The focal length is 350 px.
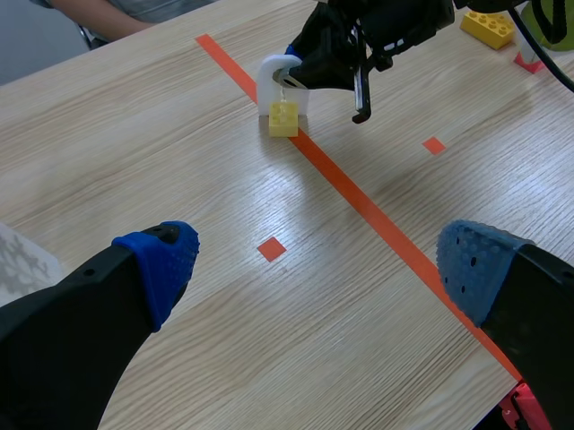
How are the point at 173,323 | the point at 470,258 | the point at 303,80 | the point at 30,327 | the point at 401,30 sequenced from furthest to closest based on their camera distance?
the point at 303,80 → the point at 173,323 → the point at 401,30 → the point at 470,258 → the point at 30,327

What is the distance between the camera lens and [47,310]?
2.50 inches

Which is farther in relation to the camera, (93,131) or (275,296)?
(93,131)

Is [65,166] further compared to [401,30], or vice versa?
[65,166]

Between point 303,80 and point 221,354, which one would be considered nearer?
point 221,354

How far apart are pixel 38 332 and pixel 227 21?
51.9 cm

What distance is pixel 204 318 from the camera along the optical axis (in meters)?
0.30

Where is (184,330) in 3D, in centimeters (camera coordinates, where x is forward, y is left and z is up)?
(29.6, 8.9, -9.1)

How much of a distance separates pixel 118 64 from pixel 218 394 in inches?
16.25

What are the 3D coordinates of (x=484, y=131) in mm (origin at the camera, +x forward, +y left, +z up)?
(390, -217, 102)

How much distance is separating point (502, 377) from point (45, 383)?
12.40 inches

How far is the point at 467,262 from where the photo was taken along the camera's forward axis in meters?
0.10

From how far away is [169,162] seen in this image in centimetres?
37.6

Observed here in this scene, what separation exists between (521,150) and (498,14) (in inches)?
8.07

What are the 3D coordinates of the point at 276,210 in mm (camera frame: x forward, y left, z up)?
(347, 13, 12)

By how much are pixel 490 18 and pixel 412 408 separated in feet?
1.55

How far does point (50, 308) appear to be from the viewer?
6.4 cm

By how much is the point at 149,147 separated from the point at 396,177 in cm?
26.7

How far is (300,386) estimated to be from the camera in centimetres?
27.5

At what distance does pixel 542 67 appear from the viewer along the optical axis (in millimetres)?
435

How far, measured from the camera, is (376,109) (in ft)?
1.33

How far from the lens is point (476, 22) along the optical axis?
0.45m

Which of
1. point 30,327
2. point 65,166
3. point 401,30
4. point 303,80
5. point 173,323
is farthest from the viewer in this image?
point 65,166
